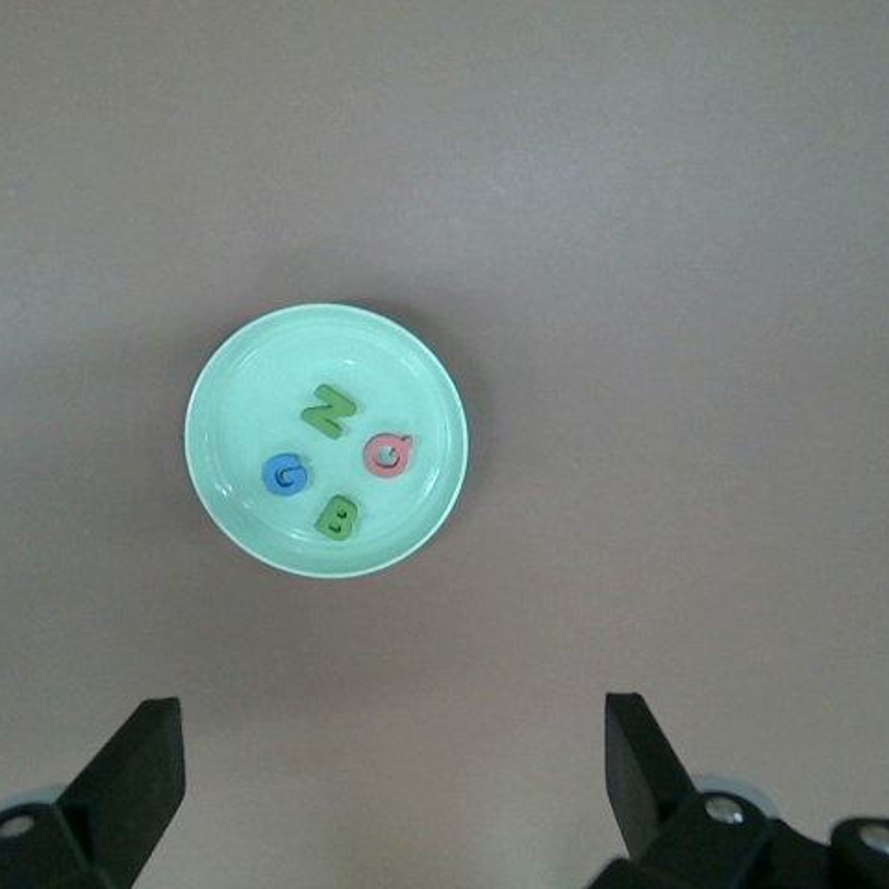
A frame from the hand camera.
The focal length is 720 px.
Aligning the claw with the mint plate at (234, 399) in the gripper frame takes 13.4 centimetres left and 5.3 centimetres up.
In camera coordinates, the mint plate at (234, 399) has a depth of 51.3 centimetres.
